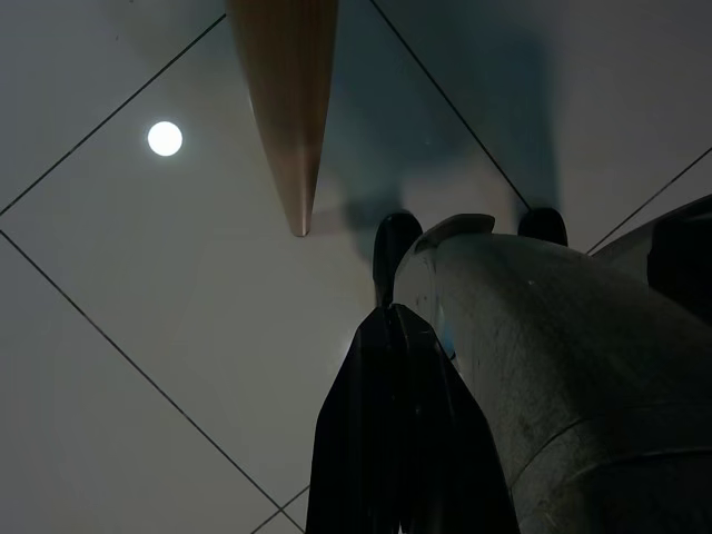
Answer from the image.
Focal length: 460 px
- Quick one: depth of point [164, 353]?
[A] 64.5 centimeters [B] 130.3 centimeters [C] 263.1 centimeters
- A
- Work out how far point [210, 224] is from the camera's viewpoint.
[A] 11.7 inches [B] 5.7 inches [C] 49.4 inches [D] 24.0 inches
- D
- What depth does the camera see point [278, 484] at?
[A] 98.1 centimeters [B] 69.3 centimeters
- B
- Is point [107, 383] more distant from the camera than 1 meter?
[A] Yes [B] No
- B
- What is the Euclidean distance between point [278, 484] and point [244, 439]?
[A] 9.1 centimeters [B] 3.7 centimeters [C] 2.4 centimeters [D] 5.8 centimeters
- A
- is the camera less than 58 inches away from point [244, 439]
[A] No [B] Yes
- B
